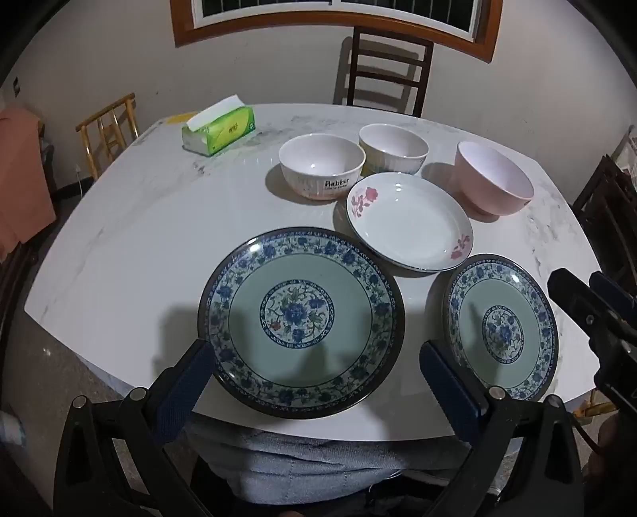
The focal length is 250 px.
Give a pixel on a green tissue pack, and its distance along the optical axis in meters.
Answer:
(219,129), 0.383 meters

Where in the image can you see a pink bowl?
(493, 179)

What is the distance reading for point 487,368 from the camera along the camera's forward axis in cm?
20.0

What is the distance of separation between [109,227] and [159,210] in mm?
118

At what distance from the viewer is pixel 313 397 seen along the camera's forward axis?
187 mm

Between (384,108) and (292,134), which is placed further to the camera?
(384,108)

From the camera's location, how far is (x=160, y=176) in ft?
1.259

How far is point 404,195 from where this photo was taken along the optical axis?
1.087 feet

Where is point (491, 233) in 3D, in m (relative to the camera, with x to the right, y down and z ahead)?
(0.274, -0.059, 0.313)

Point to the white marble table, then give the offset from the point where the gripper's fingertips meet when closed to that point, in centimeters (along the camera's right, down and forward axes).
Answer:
(131,247), offset (-27.9, -7.0, 15.9)

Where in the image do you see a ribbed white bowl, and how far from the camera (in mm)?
(393, 147), 382 mm

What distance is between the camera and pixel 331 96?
3.201ft

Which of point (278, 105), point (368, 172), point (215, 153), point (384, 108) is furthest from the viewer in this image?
point (384, 108)

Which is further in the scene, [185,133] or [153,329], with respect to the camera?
[185,133]

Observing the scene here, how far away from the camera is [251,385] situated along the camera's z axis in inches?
7.46

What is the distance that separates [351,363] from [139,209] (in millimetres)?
408

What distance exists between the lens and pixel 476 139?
20.36 inches

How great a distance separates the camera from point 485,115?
2.937ft

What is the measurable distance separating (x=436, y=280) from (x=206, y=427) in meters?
0.308

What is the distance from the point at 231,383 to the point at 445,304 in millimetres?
217

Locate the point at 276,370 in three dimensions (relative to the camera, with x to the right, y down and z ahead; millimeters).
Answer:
(-37, 90, 205)
